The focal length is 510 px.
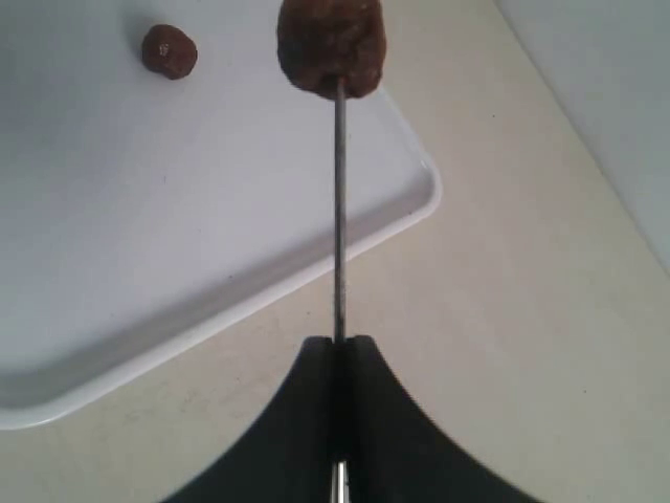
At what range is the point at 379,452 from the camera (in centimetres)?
7.2

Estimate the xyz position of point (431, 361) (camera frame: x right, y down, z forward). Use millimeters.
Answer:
(50, 66, 264)

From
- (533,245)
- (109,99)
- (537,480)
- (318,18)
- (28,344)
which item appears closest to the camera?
(318,18)

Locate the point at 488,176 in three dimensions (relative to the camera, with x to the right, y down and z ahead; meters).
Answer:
(0.105, -0.037, 0.351)

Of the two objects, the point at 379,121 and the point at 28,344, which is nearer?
the point at 28,344

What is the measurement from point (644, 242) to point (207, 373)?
1.198ft

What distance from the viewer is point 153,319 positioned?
0.204 metres

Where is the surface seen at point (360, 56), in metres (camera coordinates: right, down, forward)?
(0.005, -0.033, 0.098)

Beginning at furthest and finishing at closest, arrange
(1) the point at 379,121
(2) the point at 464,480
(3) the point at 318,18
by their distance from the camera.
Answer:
1. (1) the point at 379,121
2. (3) the point at 318,18
3. (2) the point at 464,480

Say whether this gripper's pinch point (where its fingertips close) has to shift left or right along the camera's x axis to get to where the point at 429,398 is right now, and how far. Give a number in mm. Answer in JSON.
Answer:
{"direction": "right", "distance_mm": 46}

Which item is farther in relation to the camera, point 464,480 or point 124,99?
point 124,99

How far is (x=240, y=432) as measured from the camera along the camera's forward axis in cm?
20.4

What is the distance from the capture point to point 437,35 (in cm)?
39.2

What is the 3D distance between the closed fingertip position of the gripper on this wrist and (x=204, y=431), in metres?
0.102

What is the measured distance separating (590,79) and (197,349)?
14.63 inches

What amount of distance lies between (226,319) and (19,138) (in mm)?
110

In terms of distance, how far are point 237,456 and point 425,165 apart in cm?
26.3

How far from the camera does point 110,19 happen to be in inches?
9.95

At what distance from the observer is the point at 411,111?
340 mm

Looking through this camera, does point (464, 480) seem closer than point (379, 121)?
Yes

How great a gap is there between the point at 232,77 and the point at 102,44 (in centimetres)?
6.3

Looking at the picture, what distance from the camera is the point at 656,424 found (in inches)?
12.99

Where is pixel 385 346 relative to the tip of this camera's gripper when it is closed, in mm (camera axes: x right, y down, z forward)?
(24, 23, 134)

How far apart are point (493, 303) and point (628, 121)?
20.9 cm

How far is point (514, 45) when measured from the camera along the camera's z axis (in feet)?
1.454

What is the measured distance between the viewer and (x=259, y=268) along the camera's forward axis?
23.6 centimetres

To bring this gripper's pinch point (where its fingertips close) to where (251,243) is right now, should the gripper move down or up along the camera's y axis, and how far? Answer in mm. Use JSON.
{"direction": "up", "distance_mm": 28}
